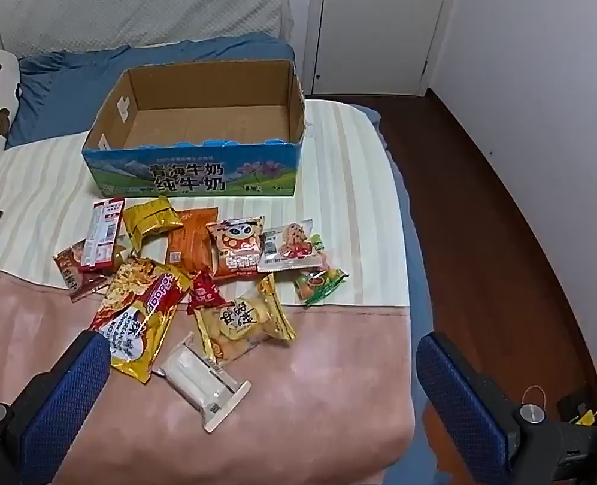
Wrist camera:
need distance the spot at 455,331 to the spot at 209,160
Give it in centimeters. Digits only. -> 125.0
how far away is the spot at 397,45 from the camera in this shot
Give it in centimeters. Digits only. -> 196.2
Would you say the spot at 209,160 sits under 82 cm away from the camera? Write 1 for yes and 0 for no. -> 1
